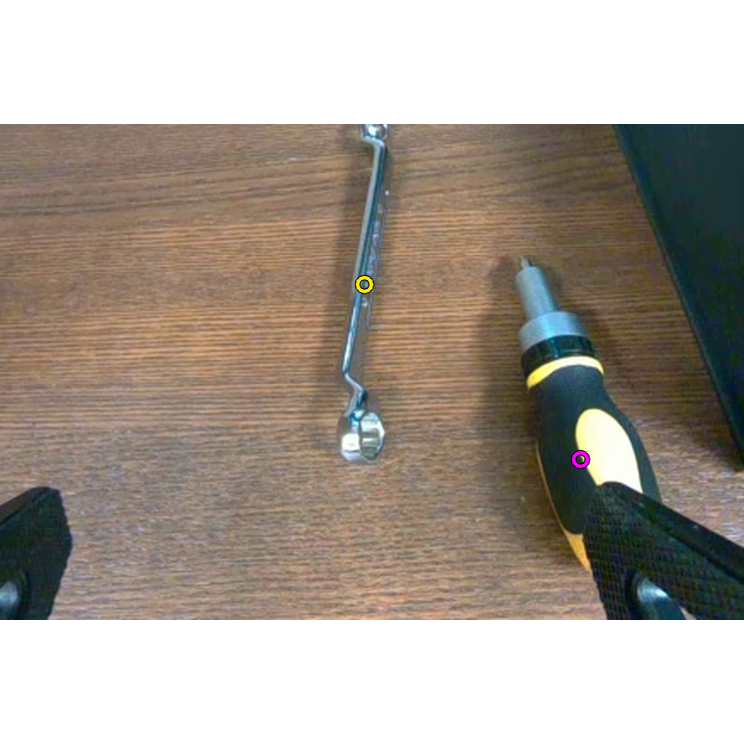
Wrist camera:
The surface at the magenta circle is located 97 mm from the end effector's fingertips.
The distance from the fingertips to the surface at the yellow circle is 136 mm.
